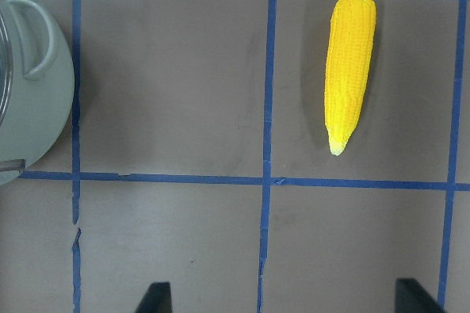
one word, left or right: which side of the lid is the corn on in the picture? Right.
In the camera view, which way is the pot at (36, 71) from the corn: left or right? Left.
Advancing 0.1 metres: do the gripper fingertips pass the lid? No.
To get to the pot at (36, 71), what vertical direction in the photo does the corn need to move in? Down.
